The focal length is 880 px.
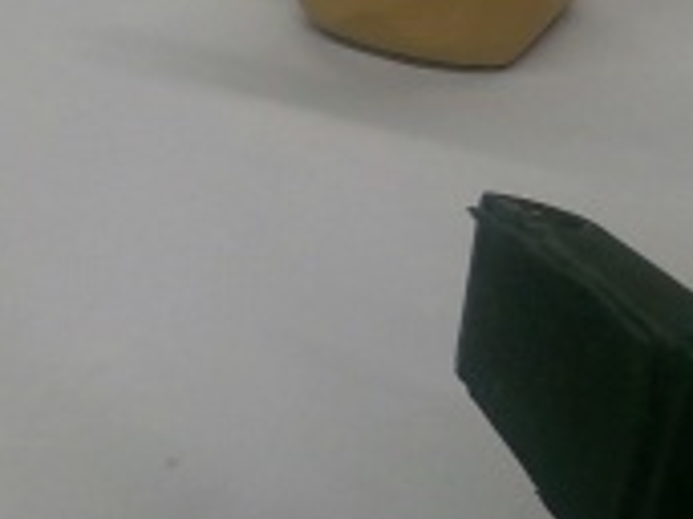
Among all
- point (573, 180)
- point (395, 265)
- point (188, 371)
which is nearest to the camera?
point (188, 371)

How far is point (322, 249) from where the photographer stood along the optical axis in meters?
0.208

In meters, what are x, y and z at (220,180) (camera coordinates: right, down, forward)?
(-0.033, -0.020, 0.227)

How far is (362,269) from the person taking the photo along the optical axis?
203mm

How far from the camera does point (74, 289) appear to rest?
19.8 cm

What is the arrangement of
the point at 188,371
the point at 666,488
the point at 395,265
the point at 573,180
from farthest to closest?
the point at 573,180
the point at 395,265
the point at 188,371
the point at 666,488

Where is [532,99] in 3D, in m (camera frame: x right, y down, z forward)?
(0.048, -0.043, 0.250)

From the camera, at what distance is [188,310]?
0.193 meters

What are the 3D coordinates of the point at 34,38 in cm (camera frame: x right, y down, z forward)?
(-10.6, -7.6, 28.5)

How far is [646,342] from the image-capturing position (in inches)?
3.13

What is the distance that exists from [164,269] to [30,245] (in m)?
0.037

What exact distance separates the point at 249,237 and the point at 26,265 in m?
0.055

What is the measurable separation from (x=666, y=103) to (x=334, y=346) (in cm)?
11.7

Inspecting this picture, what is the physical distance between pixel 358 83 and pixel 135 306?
0.335 ft

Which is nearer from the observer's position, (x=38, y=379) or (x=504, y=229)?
(x=504, y=229)

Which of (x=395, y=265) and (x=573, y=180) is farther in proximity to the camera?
(x=573, y=180)

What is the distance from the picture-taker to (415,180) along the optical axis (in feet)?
0.740

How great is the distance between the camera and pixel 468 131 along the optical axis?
240 millimetres

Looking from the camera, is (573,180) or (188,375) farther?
(573,180)

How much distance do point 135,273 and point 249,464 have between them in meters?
0.059

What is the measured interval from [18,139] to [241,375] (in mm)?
111

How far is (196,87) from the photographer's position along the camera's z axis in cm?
25.9

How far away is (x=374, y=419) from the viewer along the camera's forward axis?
0.174 m
